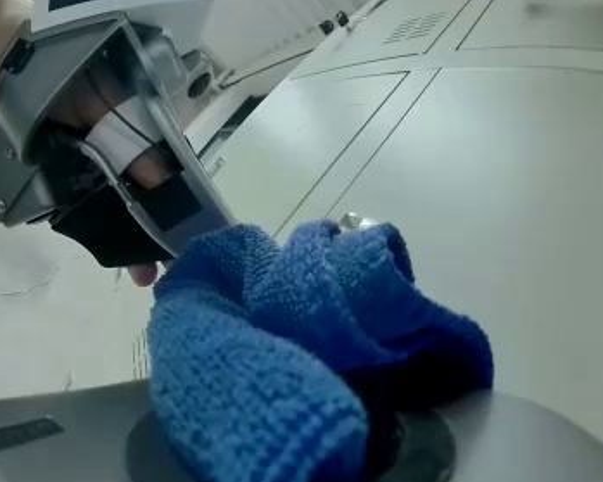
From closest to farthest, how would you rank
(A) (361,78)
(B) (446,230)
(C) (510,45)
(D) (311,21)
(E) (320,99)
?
(B) (446,230), (C) (510,45), (A) (361,78), (E) (320,99), (D) (311,21)

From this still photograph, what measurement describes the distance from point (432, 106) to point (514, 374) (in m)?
0.163

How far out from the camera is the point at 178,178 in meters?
0.089

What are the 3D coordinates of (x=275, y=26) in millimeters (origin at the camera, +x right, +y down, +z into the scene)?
(-304, -2501, 2473)

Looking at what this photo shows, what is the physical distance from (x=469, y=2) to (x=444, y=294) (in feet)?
1.092

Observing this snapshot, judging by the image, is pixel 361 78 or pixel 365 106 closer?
pixel 365 106

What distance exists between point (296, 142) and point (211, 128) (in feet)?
14.057

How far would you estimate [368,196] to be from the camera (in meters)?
0.152

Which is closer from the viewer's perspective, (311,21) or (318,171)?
(318,171)

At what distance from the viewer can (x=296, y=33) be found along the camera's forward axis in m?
2.446

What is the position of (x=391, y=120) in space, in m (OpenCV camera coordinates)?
(0.067, -0.088, 0.174)

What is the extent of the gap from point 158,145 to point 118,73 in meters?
0.030

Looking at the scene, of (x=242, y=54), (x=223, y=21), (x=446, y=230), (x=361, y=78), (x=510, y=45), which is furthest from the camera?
(x=242, y=54)

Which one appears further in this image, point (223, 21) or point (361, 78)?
point (223, 21)

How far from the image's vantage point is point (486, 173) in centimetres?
11.0

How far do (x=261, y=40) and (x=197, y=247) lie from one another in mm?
3892

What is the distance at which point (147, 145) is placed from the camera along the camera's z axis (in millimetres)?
82

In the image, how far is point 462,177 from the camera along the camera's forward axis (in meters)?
0.118

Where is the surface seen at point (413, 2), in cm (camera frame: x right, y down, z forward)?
(17.1, -35.3, 28.1)

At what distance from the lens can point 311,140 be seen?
0.228 meters

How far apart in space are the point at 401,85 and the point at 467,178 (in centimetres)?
12.4

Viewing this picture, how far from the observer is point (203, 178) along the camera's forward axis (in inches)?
3.63

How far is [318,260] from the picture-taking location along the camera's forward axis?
0.063 m
